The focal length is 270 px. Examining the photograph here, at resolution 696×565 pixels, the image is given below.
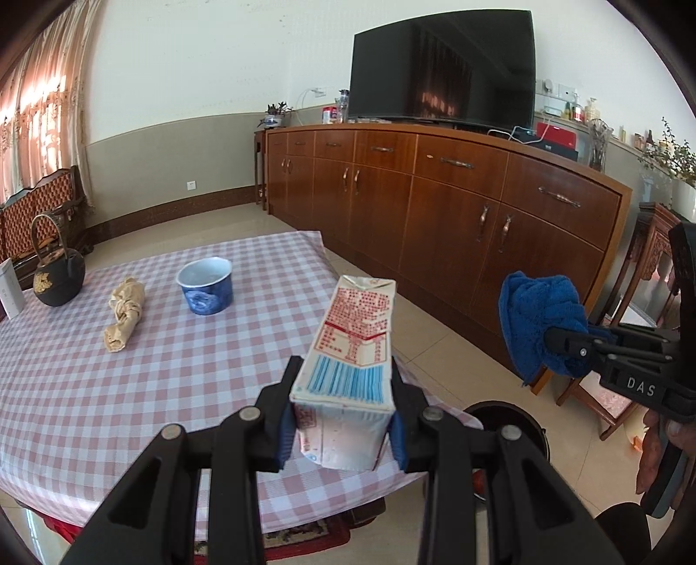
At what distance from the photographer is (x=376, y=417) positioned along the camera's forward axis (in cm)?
8.4

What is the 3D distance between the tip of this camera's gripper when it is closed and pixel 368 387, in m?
0.043

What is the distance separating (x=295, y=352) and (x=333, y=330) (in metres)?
0.188

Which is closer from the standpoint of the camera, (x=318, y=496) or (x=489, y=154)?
(x=318, y=496)

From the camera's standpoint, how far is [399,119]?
3.917ft

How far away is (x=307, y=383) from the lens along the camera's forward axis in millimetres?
89

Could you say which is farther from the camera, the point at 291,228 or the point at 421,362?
the point at 291,228

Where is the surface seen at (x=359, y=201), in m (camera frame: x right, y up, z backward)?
(0.098, 0.468, -1.258)

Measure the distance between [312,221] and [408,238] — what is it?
31.68 inches

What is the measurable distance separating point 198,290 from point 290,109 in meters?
2.527

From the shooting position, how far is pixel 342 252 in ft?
5.004

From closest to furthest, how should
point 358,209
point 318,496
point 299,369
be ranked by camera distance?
point 299,369 → point 318,496 → point 358,209

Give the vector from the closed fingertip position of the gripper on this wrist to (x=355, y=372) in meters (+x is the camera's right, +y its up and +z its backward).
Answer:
(0.006, 0.007, 0.036)

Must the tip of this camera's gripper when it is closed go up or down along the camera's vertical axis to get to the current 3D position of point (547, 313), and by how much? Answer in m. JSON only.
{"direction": "up", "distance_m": 0.022}

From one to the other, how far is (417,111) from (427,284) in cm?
87.8

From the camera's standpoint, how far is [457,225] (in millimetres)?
869

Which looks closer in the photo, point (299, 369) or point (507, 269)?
point (299, 369)

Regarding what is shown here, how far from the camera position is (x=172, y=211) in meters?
2.127

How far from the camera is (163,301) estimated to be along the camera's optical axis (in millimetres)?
353

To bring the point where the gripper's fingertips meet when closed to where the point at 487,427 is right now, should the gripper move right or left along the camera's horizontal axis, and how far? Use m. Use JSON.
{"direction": "right", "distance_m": 0.345}

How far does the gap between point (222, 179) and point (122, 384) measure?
260.2 cm

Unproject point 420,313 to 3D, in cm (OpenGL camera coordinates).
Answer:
(35.3, -7.6, -113.2)

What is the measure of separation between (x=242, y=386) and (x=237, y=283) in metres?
0.208

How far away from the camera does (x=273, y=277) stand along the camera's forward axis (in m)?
0.420

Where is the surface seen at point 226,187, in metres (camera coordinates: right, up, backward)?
(-1.147, 1.107, -2.361)

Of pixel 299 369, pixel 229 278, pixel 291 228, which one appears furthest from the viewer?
pixel 291 228

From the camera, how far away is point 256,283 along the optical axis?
40.7 centimetres
